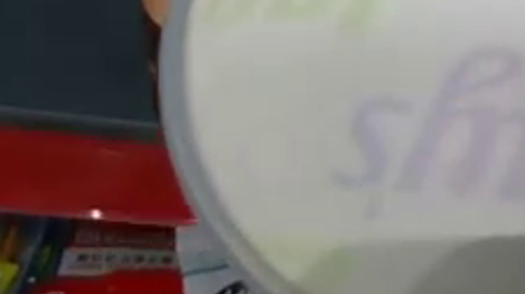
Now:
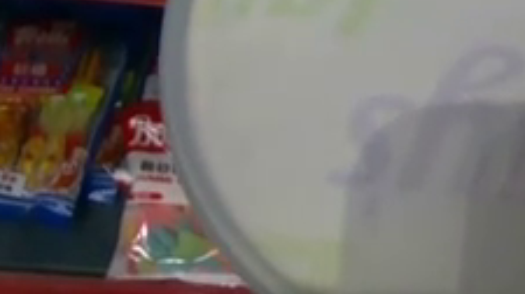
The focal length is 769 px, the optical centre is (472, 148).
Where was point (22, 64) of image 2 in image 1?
out of view
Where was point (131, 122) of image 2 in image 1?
out of view
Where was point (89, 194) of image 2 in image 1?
out of view
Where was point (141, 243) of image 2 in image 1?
out of view
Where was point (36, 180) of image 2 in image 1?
out of view
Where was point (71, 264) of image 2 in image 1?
out of view
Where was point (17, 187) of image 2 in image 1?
out of view
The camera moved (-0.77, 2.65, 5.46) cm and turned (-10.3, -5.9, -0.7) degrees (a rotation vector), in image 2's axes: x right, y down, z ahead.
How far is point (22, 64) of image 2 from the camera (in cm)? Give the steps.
In image 1: out of view, so can't triangulate
Estimated depth ≈ 71.4 cm
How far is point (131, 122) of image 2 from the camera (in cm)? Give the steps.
In image 1: out of view, so can't triangulate
Estimated depth ≈ 70.0 cm
